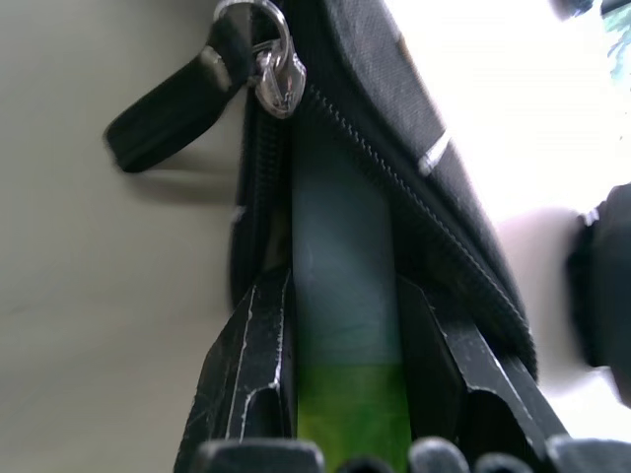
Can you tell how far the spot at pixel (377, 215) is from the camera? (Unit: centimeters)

From where the picture was taken, the spot at pixel (377, 215) is about 8.4 cm away.

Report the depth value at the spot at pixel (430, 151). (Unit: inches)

The distance between the lens and the spot at pixel (430, 151) is 3.0 in.

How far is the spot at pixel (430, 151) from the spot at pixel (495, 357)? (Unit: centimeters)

The segment joining the spot at pixel (430, 151) and the spot at pixel (495, 357) has a length of 4.0 cm.

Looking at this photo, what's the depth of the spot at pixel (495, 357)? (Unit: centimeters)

Relative to the camera, the spot at pixel (495, 357) sits at a depth of 6.5 cm.

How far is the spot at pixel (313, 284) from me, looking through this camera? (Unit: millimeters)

The spot at pixel (313, 284) lies at roughly 83 mm from the camera.

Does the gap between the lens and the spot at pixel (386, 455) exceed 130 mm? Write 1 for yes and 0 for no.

0

